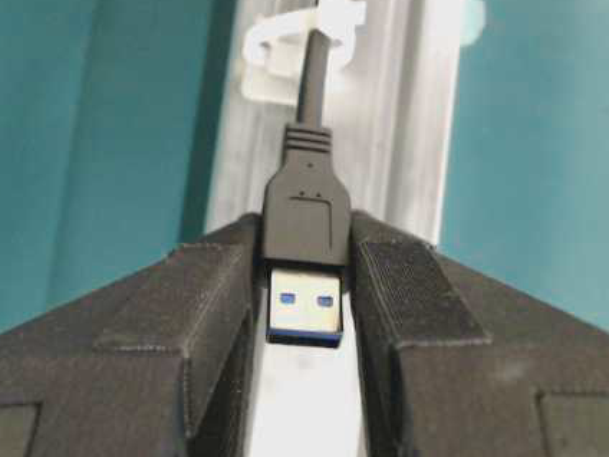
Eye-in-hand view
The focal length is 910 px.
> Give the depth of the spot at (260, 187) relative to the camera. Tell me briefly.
The spot at (260, 187) is at a depth of 23.6 centimeters.
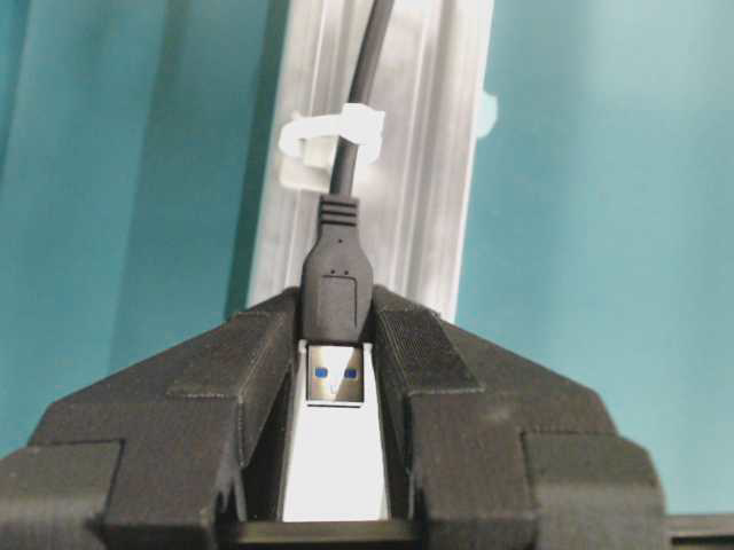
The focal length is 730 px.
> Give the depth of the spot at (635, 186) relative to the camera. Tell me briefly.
The spot at (635, 186) is at a depth of 24.1 centimeters.
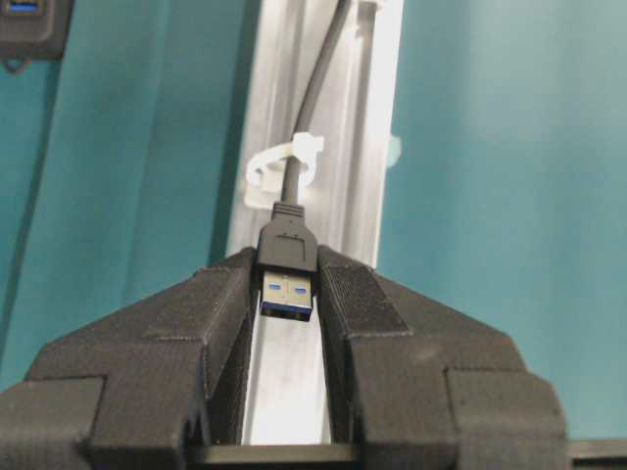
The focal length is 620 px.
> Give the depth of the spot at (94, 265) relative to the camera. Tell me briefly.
The spot at (94, 265) is at a depth of 26.5 centimeters.
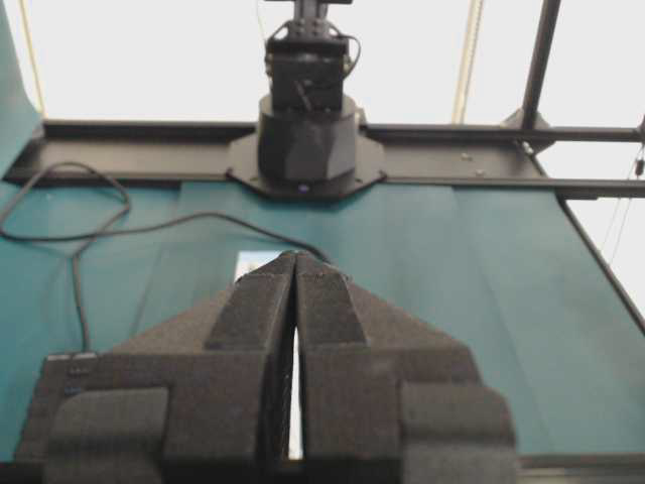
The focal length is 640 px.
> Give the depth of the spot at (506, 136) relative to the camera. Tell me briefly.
The spot at (506, 136) is at a depth of 96.0 centimeters.
